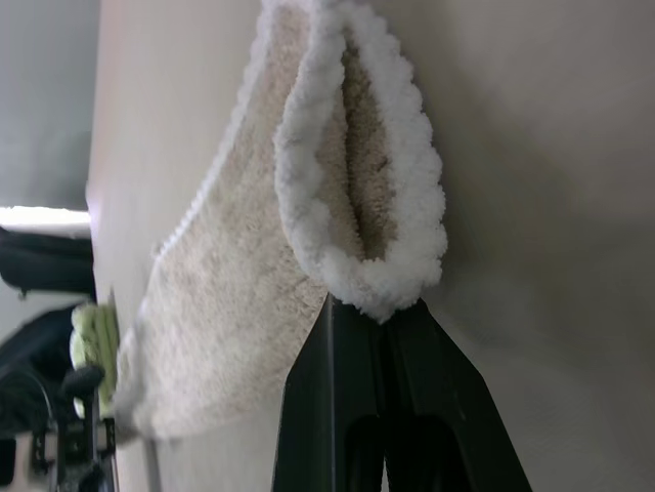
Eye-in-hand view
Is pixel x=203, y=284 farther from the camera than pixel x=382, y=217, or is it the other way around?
Pixel x=203, y=284 is the farther one.

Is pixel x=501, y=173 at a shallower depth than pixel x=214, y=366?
yep

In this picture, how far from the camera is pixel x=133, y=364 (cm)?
Depth: 35.7 cm.

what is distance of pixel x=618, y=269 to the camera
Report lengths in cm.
About 6.8 cm from the camera.

